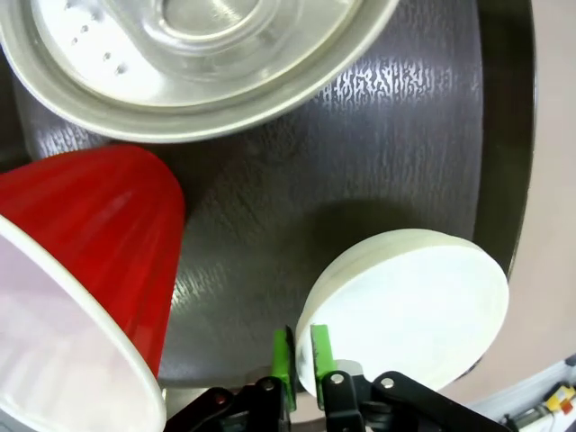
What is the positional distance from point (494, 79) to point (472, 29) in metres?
0.028

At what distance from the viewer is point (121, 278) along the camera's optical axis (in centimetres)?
6.6

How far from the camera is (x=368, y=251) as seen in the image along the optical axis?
120mm

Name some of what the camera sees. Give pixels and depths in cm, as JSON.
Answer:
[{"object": "tray floor", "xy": [378, 161], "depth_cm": 15.3}]

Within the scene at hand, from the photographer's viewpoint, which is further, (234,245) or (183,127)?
(234,245)

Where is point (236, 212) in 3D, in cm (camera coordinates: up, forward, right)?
(0.4, 15.9, -2.5)

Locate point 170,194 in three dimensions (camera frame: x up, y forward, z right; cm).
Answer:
(1.1, 12.9, -4.8)

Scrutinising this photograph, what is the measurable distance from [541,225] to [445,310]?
0.122m

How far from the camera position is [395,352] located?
0.152 metres

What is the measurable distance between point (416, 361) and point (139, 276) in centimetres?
14.0

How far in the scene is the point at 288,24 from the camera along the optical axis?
0.122 metres

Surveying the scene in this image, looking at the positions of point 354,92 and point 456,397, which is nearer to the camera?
point 354,92

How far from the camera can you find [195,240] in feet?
0.540

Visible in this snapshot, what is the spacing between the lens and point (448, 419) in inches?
2.71

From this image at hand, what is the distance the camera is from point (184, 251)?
0.548 ft

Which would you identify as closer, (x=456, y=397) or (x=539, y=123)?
(x=539, y=123)

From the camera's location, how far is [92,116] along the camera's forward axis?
0.122 m

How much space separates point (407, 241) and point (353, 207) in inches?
1.98
